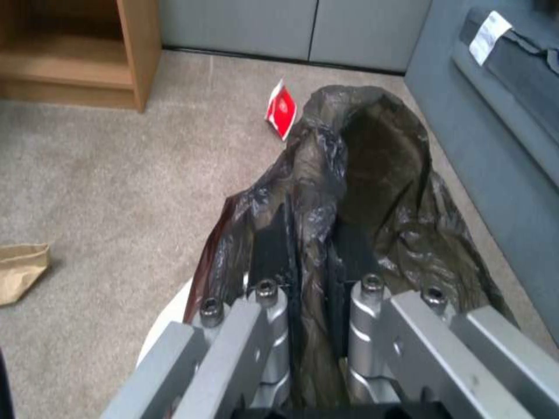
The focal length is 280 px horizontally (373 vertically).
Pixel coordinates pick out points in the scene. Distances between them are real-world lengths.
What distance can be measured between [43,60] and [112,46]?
0.19m

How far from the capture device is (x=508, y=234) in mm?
734

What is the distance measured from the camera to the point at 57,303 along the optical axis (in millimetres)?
525

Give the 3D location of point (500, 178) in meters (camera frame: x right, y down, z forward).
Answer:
(0.578, -0.064, 0.749)

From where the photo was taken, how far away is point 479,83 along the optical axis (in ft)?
2.61

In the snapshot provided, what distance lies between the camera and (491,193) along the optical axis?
30.66 inches

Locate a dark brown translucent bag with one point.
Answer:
(373, 192)

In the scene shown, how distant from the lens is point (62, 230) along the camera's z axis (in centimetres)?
61.1

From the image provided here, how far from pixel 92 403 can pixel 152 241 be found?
0.25 meters

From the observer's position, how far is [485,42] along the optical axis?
77.9 centimetres

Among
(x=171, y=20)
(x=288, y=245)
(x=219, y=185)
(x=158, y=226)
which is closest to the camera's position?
(x=288, y=245)

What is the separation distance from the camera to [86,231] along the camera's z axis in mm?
618

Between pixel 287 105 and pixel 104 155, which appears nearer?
pixel 104 155

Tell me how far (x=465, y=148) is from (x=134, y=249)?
36.45 inches

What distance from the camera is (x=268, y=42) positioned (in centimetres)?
113.9

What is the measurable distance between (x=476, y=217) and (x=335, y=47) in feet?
2.32

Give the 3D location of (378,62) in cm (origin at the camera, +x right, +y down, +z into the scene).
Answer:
(42.2, -47.7, 122.3)

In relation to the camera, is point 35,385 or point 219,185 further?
point 219,185
